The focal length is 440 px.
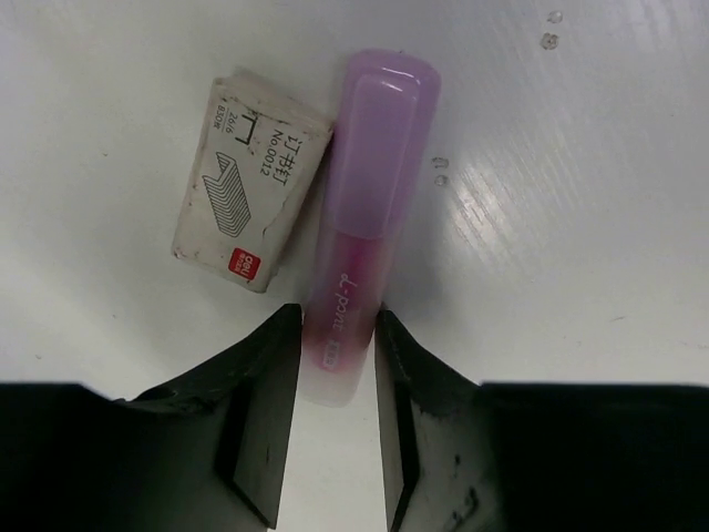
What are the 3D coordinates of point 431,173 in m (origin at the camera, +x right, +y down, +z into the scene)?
(0.022, -0.028, 0.125)

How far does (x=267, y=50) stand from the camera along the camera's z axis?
0.113 metres

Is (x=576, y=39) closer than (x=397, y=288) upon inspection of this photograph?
Yes

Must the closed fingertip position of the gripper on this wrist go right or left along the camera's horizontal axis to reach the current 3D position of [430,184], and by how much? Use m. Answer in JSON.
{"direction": "right", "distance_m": 0.028}

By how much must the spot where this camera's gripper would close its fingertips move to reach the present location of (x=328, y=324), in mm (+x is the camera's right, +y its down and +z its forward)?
(-2, 1, -11)

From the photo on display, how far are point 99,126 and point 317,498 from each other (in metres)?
0.184

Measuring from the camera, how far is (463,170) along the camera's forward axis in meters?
0.124

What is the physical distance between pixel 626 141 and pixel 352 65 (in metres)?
0.076

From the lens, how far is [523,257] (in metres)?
0.136

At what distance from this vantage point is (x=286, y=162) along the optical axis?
113 millimetres

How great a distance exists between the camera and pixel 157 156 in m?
0.131

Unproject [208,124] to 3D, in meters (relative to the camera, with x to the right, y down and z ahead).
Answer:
(-0.037, -0.037, 0.110)

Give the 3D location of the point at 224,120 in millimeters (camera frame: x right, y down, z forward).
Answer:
(-33, -38, 109)

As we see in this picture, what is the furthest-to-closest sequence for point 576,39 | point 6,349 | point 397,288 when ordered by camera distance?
1. point 6,349
2. point 397,288
3. point 576,39

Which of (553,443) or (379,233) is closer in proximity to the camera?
(553,443)

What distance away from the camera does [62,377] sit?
18.4 cm

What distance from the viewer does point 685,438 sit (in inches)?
1.23

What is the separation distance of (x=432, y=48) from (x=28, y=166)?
128 mm

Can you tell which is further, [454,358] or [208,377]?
[454,358]

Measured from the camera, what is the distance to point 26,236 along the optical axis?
15.0 centimetres

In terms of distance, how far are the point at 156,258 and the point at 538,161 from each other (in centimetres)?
12.6

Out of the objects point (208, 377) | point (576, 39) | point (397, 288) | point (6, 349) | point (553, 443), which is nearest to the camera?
point (553, 443)

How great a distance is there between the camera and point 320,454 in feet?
0.637

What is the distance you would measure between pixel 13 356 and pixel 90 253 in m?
0.073

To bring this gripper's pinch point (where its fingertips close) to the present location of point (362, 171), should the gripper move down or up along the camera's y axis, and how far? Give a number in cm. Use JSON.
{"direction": "up", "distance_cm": 4.2}

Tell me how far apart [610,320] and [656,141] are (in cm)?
6.0

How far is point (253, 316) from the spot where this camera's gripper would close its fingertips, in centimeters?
3.2
